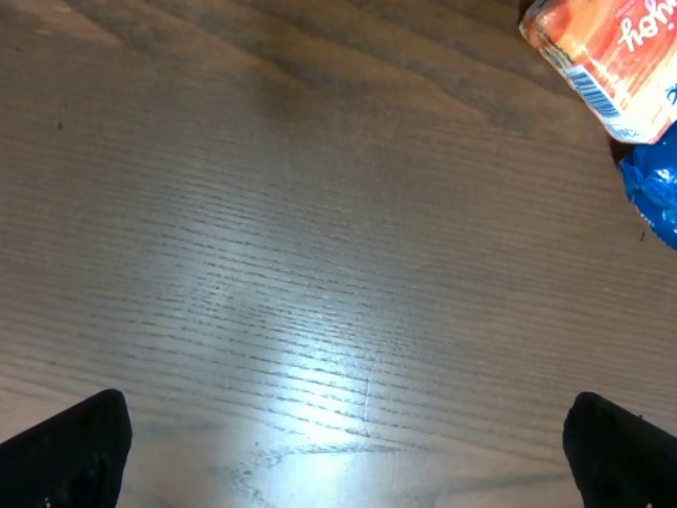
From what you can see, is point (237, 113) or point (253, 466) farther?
point (253, 466)

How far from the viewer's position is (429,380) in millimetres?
251

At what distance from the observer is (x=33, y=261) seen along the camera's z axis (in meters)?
0.22

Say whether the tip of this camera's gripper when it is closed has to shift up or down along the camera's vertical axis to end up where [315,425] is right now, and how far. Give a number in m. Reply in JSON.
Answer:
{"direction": "down", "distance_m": 0.062}

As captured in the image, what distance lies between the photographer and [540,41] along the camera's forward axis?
7.31 inches

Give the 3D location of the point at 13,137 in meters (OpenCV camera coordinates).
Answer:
(-0.144, -0.051, 0.202)

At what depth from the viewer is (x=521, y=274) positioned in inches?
9.22

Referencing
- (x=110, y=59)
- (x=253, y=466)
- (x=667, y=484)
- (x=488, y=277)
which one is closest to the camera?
(x=667, y=484)

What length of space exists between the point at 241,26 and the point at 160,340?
156 mm

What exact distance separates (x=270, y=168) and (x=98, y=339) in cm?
12.5

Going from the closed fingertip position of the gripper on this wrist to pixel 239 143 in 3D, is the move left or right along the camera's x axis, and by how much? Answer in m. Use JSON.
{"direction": "left", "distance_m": 0.045}

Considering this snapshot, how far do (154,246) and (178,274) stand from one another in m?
0.02

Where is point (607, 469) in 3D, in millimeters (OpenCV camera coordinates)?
(49, 39, 81)

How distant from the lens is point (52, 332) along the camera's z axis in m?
0.23

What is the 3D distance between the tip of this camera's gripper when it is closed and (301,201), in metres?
0.14

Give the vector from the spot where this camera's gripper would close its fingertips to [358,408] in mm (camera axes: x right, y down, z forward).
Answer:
(11, 52, 159)

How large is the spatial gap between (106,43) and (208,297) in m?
0.12

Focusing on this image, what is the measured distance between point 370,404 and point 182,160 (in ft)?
0.53

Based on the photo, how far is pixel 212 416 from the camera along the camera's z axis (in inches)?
9.89

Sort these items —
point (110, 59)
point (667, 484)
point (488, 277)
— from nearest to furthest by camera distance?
point (667, 484)
point (110, 59)
point (488, 277)

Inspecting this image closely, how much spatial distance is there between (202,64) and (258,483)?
22.7 centimetres

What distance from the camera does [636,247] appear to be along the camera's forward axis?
0.23 metres

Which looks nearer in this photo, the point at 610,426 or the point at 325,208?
the point at 610,426

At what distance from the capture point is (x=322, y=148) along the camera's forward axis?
210 millimetres

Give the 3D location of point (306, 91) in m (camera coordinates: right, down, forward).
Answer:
(-0.014, -0.072, 0.202)

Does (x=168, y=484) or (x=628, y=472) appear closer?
(x=628, y=472)

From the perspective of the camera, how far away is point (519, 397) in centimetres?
25.7
